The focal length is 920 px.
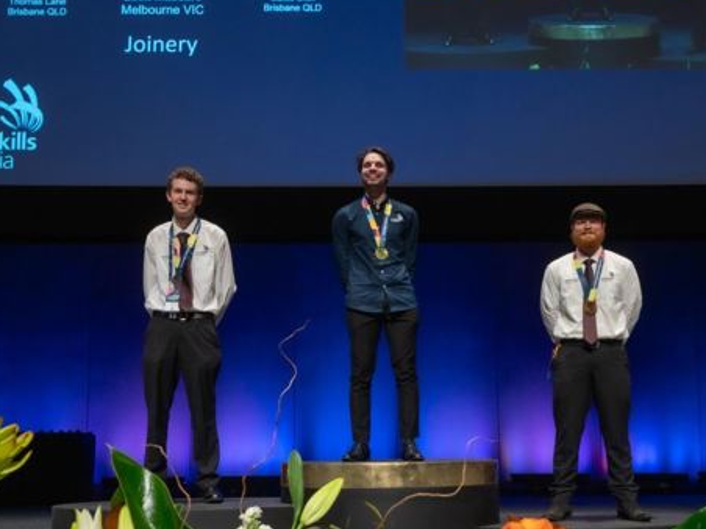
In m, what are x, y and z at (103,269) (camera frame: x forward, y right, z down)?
(7.87, -2.10, 0.05)

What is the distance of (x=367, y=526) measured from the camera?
3.22m

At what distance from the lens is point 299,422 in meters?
7.60

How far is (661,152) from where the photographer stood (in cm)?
577

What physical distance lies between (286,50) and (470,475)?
10.5 ft

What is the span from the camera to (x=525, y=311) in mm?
7917

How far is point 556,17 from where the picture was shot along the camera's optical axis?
5.96 m

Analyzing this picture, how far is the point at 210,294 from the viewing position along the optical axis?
13.0 feet

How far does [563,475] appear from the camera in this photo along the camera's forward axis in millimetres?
3829

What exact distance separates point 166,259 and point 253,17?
241 centimetres

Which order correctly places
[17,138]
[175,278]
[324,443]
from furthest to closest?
[324,443], [17,138], [175,278]

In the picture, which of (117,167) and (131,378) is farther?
(131,378)

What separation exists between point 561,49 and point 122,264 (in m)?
4.06

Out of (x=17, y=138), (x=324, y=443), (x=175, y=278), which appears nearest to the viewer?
(x=175, y=278)

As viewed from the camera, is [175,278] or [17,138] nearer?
[175,278]

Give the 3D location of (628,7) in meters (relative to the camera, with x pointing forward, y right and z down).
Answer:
(5.98, 1.77, -1.65)

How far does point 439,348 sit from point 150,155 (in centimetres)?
318

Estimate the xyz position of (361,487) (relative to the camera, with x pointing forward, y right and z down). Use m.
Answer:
(3.38, 0.03, 0.83)

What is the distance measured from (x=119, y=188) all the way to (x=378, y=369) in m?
3.00

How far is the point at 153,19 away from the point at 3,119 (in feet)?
3.59

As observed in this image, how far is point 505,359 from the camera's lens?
7.81 m

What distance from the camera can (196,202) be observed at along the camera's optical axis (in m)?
4.00
